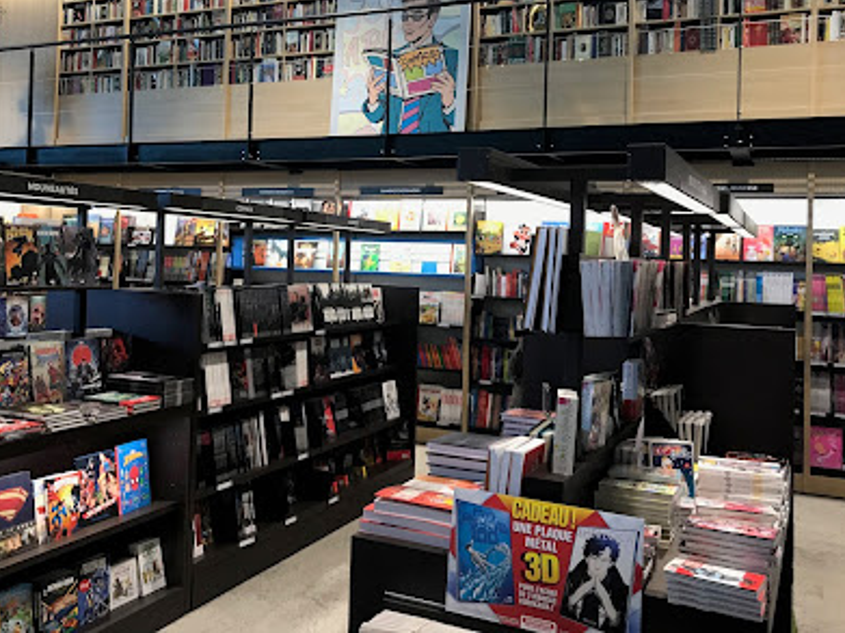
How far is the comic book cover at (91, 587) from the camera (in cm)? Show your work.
Endpoints: (92, 558), (94, 622)
Actual size ≈ 25.7 cm
Apparent size = √((94 - 92)² + (622 - 558)²) = 64 px
Focal length ≈ 880 px
Depth = focal length × actual size / apparent size = 880 × 25.7 / 64 = 353.4 cm
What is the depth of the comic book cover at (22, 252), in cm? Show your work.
Endpoints: (22, 225), (22, 285)
Actual size ≈ 24.2 cm
Apparent size = 285 - 225 = 60 px
Depth = focal length × actual size / apparent size = 880 × 24.2 / 60 = 354.9 cm
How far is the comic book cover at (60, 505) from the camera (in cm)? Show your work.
Endpoints: (61, 473), (61, 539)
Actual size ≈ 26.3 cm
Apparent size = 539 - 473 = 66 px
Depth = focal length × actual size / apparent size = 880 × 26.3 / 66 = 350.7 cm
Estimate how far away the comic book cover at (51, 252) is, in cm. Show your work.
Endpoints: (50, 225), (55, 286)
Actual size ≈ 25.7 cm
Apparent size = √((55 - 50)² + (286 - 225)²) = 61 px
Depth = focal length × actual size / apparent size = 880 × 25.7 / 61 = 370.8 cm
